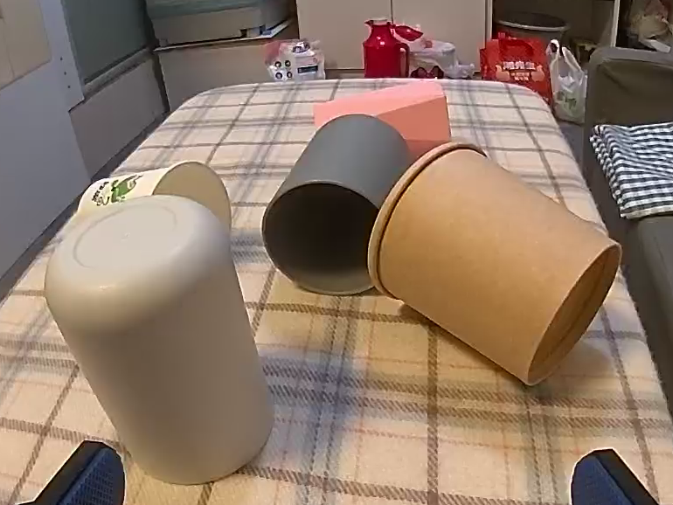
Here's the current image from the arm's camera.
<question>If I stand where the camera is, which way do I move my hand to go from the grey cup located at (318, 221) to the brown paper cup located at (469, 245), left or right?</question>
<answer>Right</answer>
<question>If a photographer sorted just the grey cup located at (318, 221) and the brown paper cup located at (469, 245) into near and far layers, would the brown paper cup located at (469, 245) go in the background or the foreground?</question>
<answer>The foreground</answer>
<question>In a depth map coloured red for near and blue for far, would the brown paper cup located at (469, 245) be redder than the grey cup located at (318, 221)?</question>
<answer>Yes</answer>
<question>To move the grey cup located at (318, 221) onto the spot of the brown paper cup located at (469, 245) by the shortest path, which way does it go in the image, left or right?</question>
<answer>Right</answer>
